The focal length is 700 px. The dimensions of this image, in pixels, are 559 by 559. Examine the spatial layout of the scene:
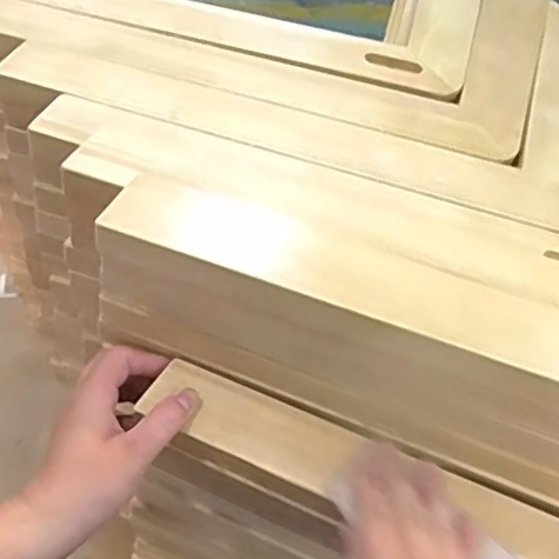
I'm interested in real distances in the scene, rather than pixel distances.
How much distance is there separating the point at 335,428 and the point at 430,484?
0.066 metres

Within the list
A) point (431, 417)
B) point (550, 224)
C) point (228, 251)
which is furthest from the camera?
point (550, 224)

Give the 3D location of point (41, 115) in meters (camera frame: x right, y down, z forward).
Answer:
(-0.168, -0.116, 0.489)

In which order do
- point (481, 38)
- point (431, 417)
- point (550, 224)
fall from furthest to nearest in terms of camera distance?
point (481, 38)
point (550, 224)
point (431, 417)

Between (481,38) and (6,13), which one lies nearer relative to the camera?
(6,13)

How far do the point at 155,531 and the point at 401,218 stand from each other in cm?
36.1

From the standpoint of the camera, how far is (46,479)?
0.388 metres

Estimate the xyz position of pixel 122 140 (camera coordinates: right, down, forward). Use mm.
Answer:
(-103, -91, 457)

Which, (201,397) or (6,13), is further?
(6,13)

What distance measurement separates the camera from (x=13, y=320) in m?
0.913

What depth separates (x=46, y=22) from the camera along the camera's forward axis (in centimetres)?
54.7

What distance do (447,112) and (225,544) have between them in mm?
386

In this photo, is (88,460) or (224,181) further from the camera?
(224,181)

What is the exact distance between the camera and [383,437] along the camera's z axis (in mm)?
443

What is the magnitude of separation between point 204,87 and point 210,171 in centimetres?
10.9

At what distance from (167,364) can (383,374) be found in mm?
141

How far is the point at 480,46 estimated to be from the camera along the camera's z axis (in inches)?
24.42

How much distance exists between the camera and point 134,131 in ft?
1.553

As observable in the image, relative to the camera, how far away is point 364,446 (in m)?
0.440

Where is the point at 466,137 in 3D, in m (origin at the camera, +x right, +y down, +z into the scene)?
(0.144, -0.110, 0.549)

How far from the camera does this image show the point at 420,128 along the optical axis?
0.547 meters

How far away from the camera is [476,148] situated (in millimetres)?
544

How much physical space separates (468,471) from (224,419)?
0.155 meters
